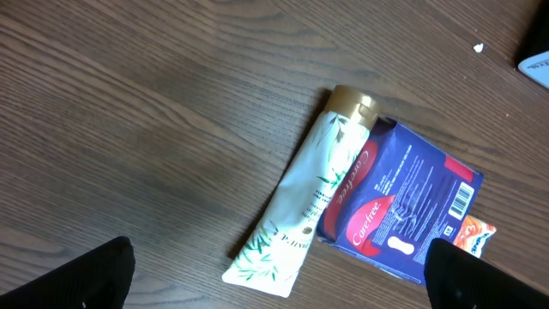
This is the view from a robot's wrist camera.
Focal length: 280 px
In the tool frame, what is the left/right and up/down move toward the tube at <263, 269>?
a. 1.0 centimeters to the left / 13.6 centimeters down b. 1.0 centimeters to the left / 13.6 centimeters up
a

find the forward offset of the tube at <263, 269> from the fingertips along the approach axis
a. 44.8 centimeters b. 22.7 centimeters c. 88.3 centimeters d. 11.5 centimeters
d

